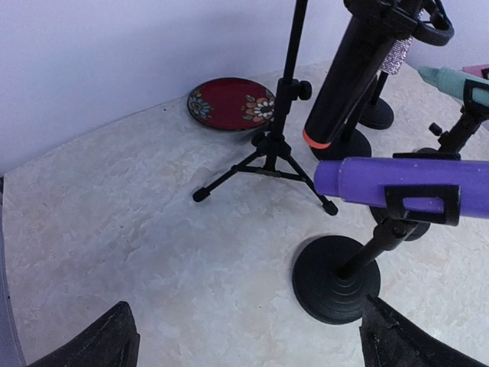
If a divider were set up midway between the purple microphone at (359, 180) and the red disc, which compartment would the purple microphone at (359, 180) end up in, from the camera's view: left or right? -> Right.
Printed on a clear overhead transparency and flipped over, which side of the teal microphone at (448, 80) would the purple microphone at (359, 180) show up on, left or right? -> Right.
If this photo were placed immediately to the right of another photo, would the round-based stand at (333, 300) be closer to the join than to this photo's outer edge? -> No.
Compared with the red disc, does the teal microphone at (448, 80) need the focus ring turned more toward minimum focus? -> Yes.
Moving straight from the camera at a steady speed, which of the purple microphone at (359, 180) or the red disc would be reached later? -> The red disc.
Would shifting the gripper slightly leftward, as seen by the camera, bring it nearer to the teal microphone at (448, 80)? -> No.
